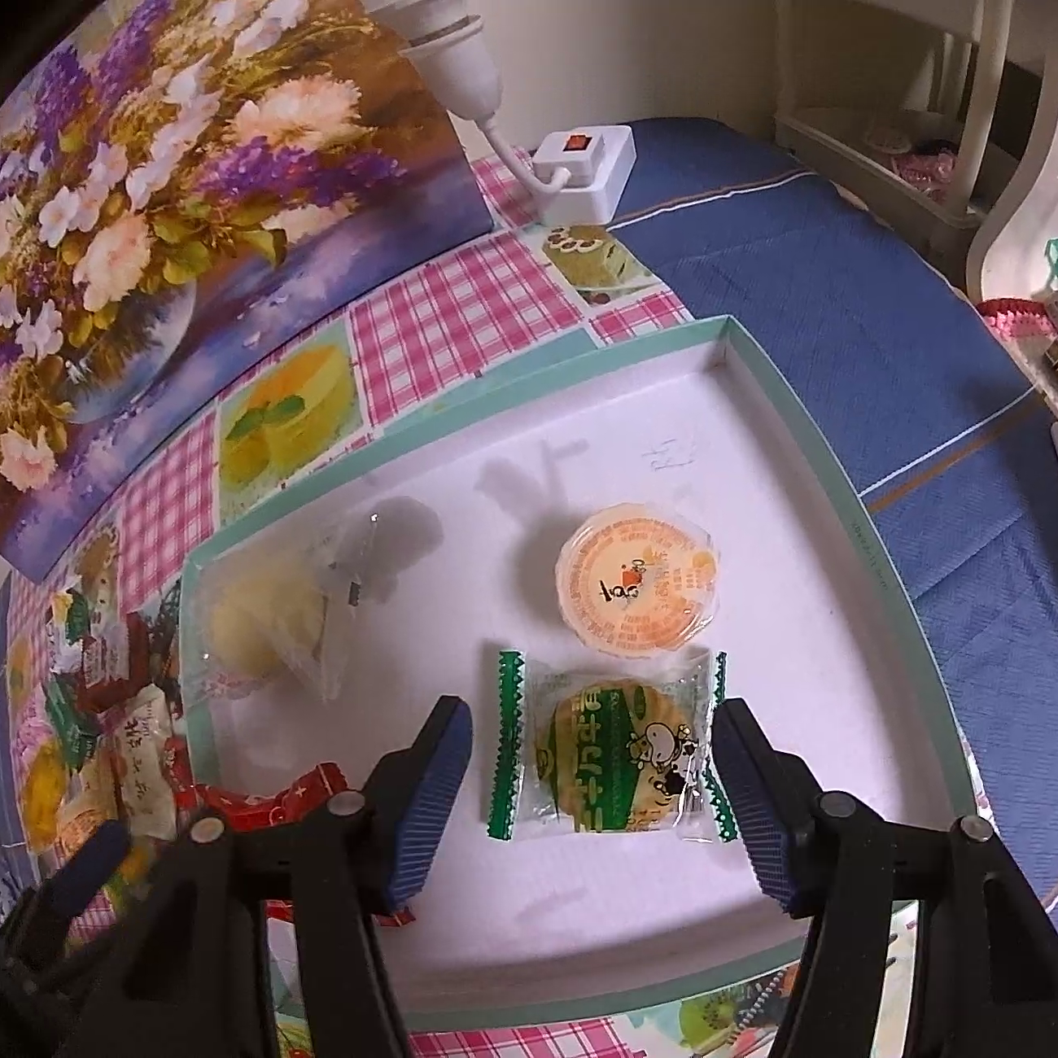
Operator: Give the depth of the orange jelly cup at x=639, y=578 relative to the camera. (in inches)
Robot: It's roughly 6 inches from the lens.
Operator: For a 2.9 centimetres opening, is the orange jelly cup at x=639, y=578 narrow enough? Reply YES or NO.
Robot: NO
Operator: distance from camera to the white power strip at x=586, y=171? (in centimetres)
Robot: I'd say 23 centimetres.
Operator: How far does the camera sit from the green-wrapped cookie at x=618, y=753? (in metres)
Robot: Looks like 0.15 metres.
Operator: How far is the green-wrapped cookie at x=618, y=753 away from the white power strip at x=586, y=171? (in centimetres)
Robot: Approximately 31 centimetres.
